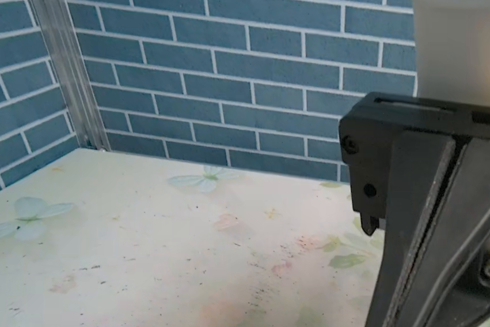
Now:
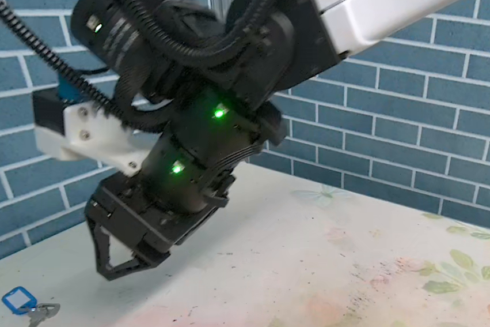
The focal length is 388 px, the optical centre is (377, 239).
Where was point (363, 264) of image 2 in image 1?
[261, 251]
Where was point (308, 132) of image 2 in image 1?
[178, 107]
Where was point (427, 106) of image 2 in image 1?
[308, 67]
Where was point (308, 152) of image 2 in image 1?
[182, 130]
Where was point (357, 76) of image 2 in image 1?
[225, 38]
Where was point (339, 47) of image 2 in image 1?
moved
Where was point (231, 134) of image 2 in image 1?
moved
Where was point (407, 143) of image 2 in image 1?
[293, 109]
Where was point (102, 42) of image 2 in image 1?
moved
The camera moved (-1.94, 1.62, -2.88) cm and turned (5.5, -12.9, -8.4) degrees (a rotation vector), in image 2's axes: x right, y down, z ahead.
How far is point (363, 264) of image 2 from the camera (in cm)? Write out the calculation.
In image 1: (261, 251)
Lens distortion: small
Without the rotation = (261, 251) rotated by (-5.5, 12.9, 8.4) degrees = (348, 277)
Shift in x = 348 - 363 = -15 px
Pixels from centre = 348 - 377 = -29 px
Depth = (focal length · move right - pixels from centre · move ahead) / shift = (388 · (-1.94) - (-29) · (-2.88)) / (-15) = (-752.72 - 83.52) / (-15) = -836.24 / (-15) = 55.7 cm
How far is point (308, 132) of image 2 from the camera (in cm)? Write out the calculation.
In image 1: (178, 107)
Lens distortion: small, but non-square pixels can throw off triangulation
Estimated depth ≈ 81.2 cm
